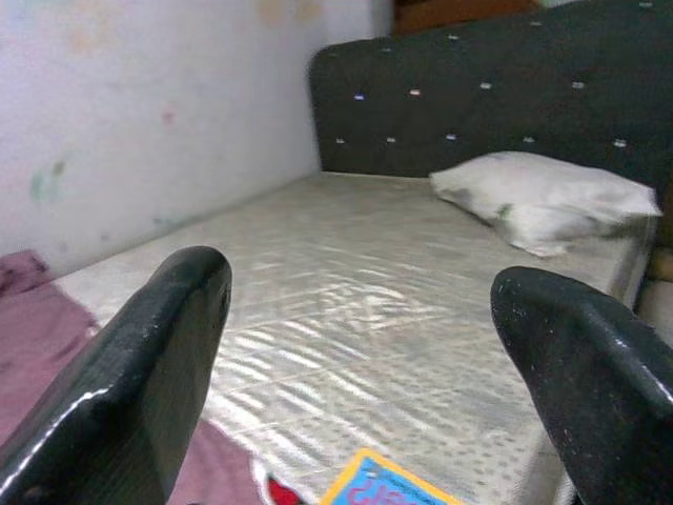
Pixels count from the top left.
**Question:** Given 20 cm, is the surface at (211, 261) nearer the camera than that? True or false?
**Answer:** True

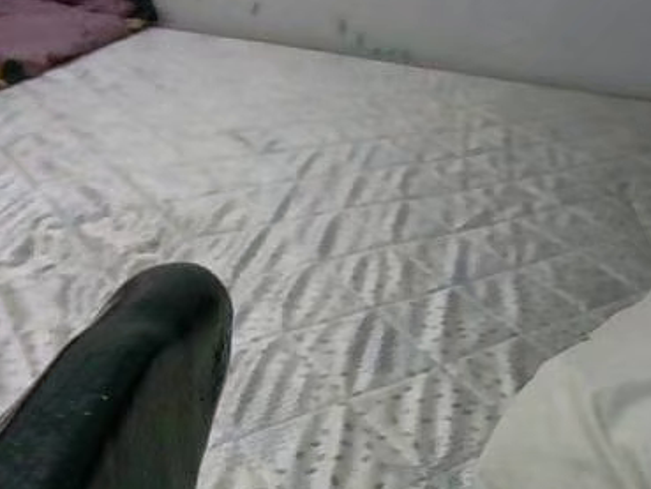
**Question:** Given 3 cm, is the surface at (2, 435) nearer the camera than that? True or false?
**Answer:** False

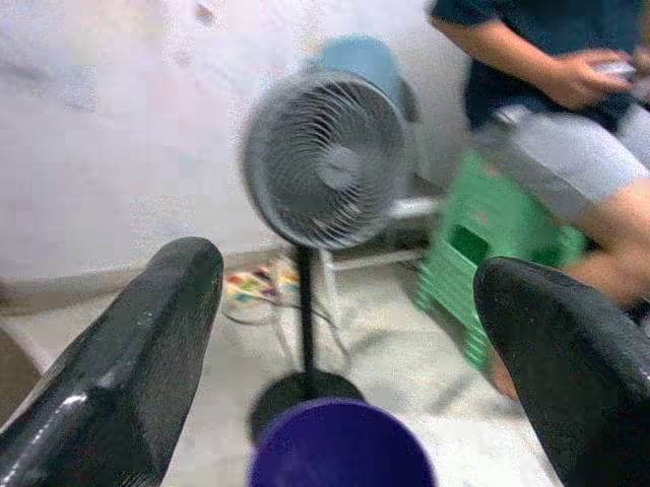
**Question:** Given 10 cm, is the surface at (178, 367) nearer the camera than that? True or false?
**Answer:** True

